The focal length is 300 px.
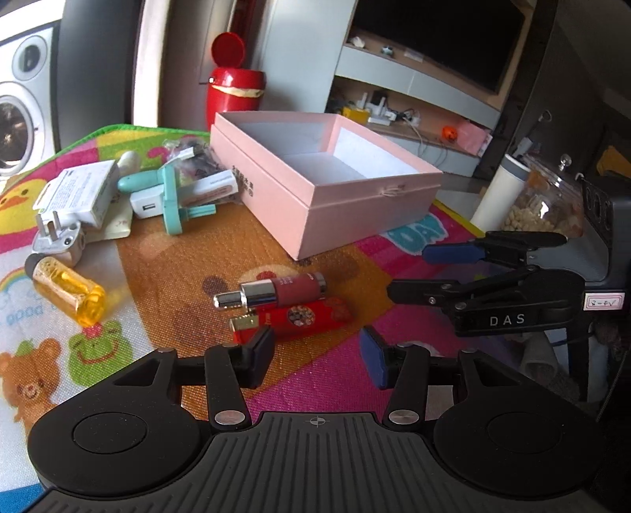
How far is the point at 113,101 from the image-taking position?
32.21 inches

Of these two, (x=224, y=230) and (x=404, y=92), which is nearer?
(x=224, y=230)

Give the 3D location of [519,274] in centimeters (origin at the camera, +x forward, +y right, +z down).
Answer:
(15.7, 13.0, 0.9)

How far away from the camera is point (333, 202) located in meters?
0.225

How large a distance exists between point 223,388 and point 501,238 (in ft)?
0.794

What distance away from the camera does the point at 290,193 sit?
8.79 inches

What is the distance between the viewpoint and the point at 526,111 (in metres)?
2.302

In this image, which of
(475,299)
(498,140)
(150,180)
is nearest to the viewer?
(475,299)

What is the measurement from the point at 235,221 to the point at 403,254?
0.167 m

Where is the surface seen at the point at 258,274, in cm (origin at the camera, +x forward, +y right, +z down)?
(22.3, -4.4, 1.1)

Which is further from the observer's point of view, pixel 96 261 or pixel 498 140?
pixel 498 140

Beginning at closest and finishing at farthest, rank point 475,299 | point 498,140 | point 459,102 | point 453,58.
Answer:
point 475,299 < point 453,58 < point 459,102 < point 498,140

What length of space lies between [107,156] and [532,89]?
3.553 m

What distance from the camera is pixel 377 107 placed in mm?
2060

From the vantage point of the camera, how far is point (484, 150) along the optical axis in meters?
2.384

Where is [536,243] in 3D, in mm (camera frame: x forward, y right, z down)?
(196, 182, -14)

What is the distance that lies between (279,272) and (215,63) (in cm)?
127.8

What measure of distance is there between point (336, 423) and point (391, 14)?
84.03 inches

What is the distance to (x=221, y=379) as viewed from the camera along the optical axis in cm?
7.7

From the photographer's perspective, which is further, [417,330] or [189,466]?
[417,330]

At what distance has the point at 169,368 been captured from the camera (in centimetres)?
7.9

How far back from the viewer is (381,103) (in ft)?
6.720

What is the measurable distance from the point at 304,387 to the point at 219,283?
0.097m
